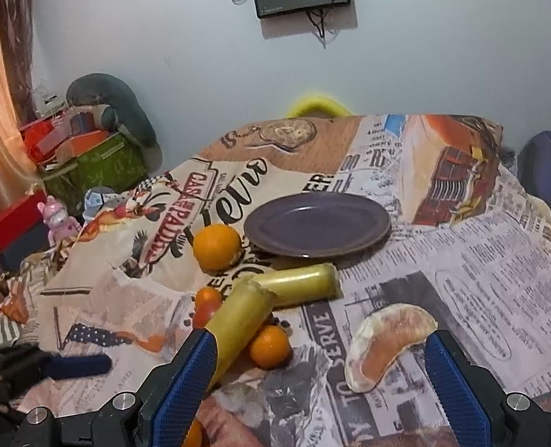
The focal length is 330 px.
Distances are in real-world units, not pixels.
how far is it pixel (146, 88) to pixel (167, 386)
It comes to 1811 mm.
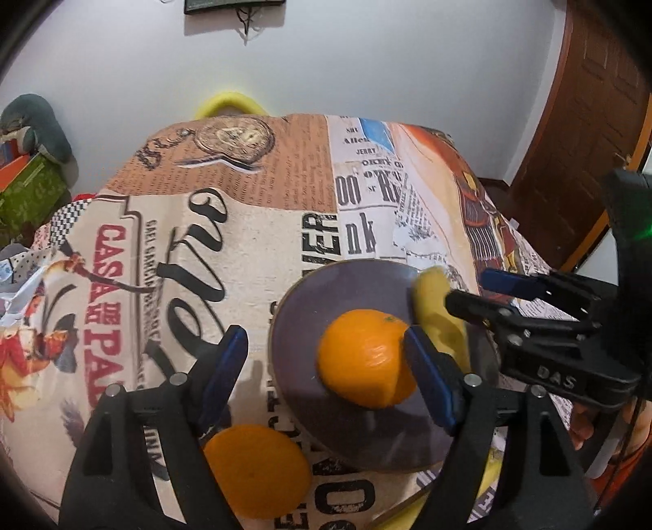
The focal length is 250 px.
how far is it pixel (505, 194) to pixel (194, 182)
It comes to 2250 mm.
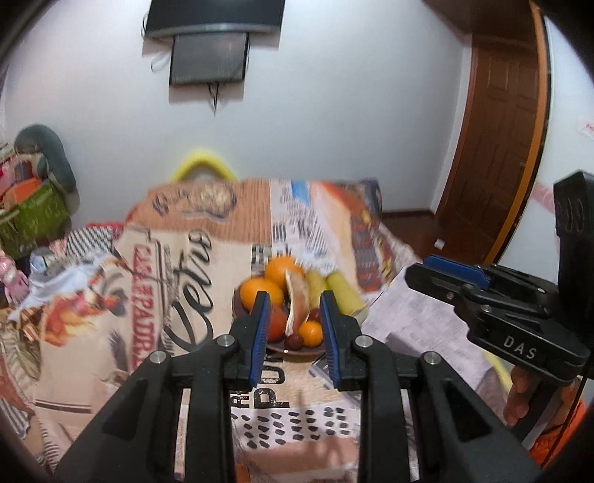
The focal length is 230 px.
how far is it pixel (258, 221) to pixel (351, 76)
It comes to 1219 mm.
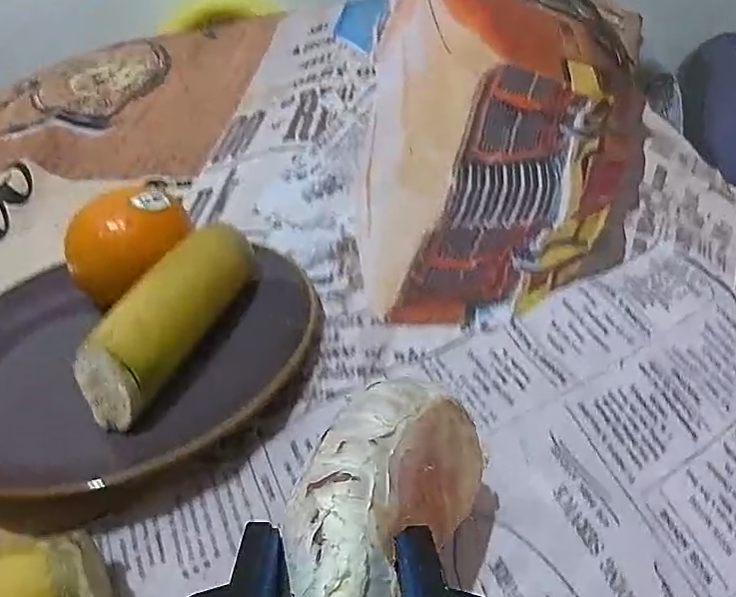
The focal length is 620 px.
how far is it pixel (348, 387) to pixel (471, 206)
It comes to 134 mm.
